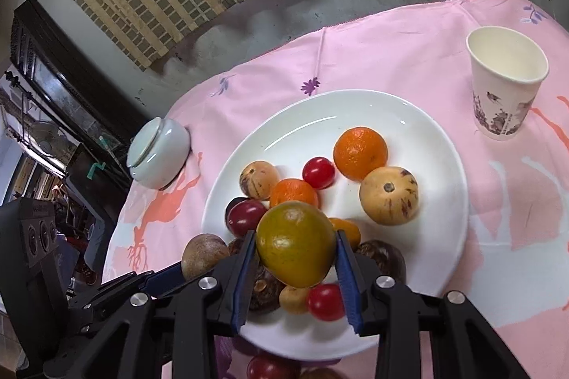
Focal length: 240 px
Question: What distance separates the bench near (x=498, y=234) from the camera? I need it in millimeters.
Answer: 134 mm

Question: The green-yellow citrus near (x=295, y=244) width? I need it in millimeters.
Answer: 41 mm

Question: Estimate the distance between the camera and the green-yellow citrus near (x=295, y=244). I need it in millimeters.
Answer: 100 mm

